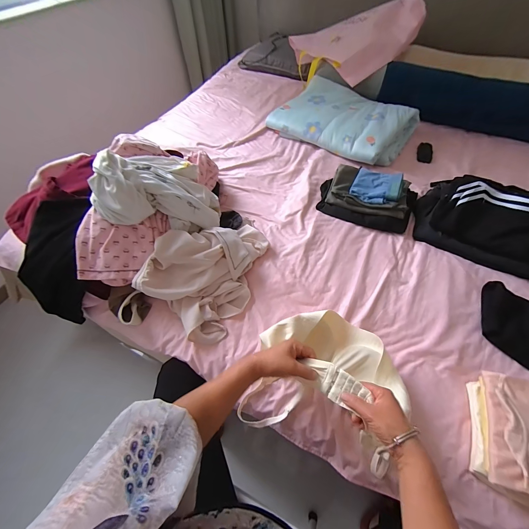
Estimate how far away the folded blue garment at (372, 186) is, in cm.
80.0
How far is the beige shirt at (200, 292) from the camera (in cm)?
64.2
